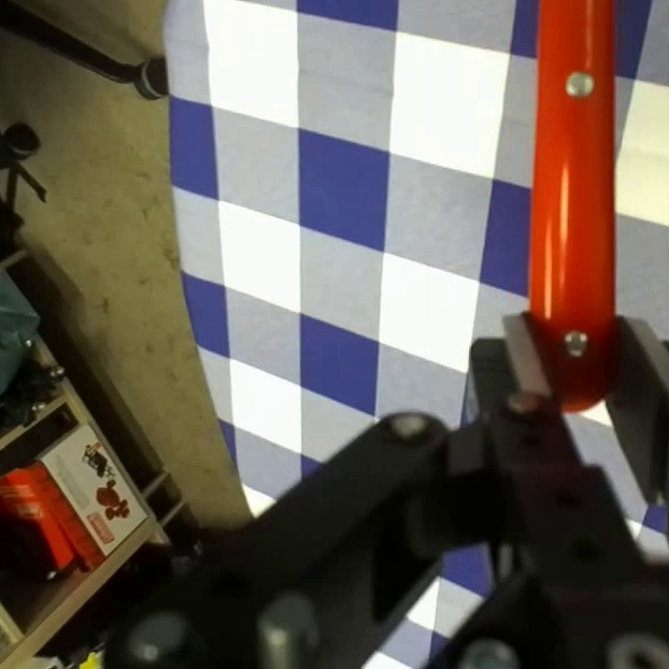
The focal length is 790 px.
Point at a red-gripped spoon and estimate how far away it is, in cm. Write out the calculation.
Location: (574, 175)
Endpoints: (534, 153), (614, 153)
Size in pixels = 614 - 534 = 80 px
Actual size ~ 1.6 cm
Distance from the camera = focal length * actual size / size in pixels = 790 * 1.6 / 80 = 15.8 cm
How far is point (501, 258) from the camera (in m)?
0.290
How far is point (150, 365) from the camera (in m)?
1.726
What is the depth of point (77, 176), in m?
1.538
